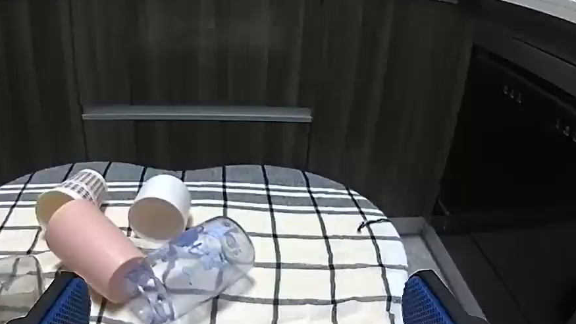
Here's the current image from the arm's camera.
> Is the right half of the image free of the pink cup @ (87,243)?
yes
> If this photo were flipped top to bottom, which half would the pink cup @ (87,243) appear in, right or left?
left
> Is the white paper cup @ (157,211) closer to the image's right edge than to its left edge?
no
